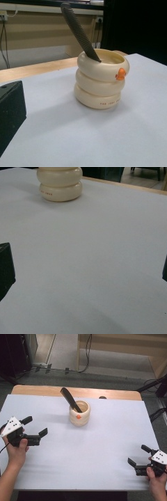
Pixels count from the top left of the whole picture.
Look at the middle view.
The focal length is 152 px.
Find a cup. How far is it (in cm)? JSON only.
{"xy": [58, 181], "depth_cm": 31.2}
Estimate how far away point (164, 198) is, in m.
0.35
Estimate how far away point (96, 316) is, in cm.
13.6
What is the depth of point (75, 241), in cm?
22.6
